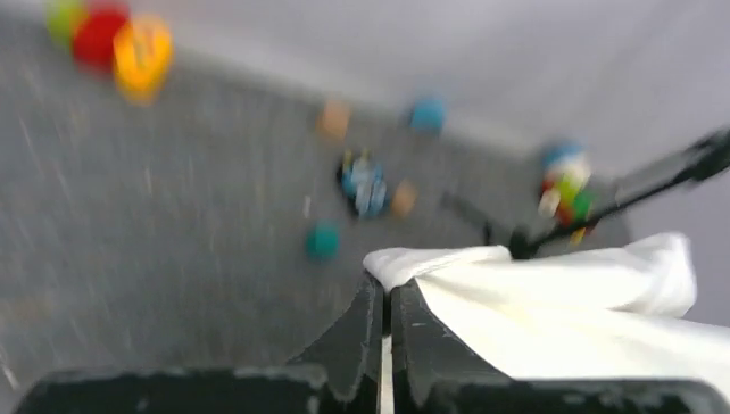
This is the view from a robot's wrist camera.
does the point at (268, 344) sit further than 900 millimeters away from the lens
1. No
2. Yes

1.

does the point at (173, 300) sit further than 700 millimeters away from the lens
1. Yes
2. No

2.

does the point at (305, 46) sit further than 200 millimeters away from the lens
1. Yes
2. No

1.

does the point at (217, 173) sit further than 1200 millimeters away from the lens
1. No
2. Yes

1.

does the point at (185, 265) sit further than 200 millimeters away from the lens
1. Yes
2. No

1.

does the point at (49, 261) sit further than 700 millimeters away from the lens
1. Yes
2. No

2.

